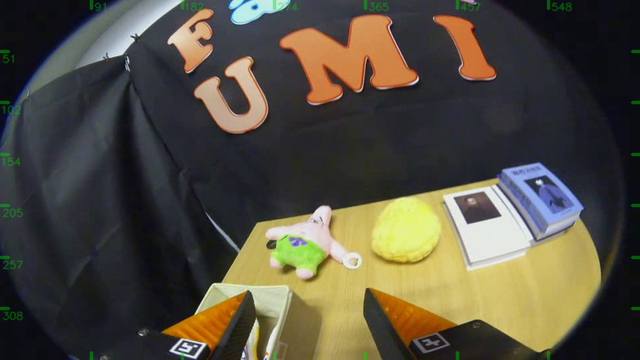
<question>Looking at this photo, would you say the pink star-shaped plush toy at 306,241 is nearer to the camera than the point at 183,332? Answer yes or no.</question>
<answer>No</answer>
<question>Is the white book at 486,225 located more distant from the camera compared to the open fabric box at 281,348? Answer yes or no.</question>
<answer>Yes</answer>
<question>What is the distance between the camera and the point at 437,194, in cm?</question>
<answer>Approx. 64.6cm</answer>
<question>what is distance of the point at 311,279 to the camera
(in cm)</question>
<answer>Approx. 49.6cm</answer>
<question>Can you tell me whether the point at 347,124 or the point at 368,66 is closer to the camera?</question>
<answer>The point at 368,66</answer>
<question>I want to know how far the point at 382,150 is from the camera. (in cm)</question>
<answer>Approx. 69.7cm</answer>
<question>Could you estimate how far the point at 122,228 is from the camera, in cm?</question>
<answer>Approx. 57.1cm</answer>
